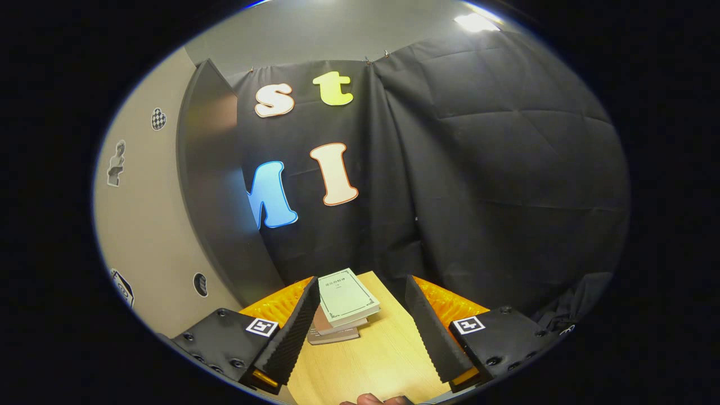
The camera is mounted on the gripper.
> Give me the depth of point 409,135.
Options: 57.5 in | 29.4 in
29.4 in
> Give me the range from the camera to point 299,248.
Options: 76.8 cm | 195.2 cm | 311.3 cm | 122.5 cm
76.8 cm
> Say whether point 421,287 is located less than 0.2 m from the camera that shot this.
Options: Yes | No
Yes
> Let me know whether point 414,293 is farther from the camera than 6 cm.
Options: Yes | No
Yes
